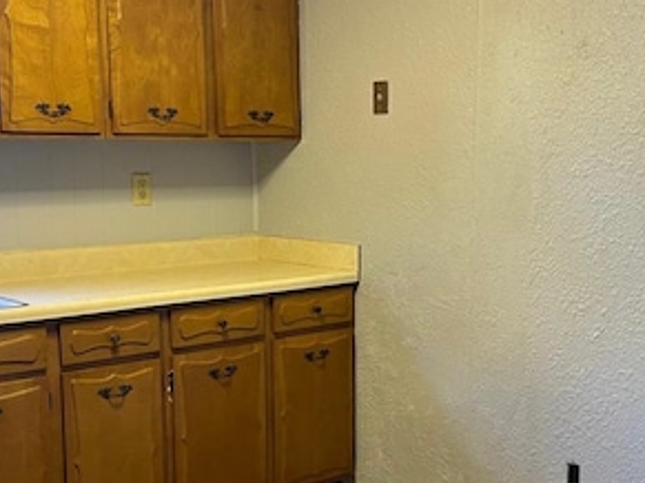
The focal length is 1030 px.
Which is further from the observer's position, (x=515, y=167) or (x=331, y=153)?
(x=331, y=153)

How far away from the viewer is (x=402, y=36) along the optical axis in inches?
144

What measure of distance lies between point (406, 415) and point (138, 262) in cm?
116

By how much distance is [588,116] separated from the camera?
306 cm

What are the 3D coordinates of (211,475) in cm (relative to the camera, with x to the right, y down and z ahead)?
(-38, 80, 350)

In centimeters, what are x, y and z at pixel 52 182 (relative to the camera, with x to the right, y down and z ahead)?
(-95, -20, 375)

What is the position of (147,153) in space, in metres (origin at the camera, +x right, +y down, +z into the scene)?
(-0.66, -0.33, 3.99)

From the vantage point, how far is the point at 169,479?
11.1 feet

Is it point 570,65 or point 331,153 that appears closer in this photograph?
point 570,65

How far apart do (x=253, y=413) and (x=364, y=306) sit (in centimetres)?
59

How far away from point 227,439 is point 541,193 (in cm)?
135

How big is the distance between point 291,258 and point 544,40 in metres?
1.44

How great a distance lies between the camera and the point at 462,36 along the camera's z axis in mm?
3435

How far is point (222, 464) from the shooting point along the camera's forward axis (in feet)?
11.6

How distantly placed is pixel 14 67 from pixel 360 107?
1.21 metres

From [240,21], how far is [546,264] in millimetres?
1467

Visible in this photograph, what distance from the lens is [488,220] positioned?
3377 millimetres

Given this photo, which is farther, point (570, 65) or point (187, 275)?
point (187, 275)

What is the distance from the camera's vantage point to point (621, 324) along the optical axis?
9.88ft

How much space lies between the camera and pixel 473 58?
3400 millimetres

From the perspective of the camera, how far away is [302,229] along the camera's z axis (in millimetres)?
4125
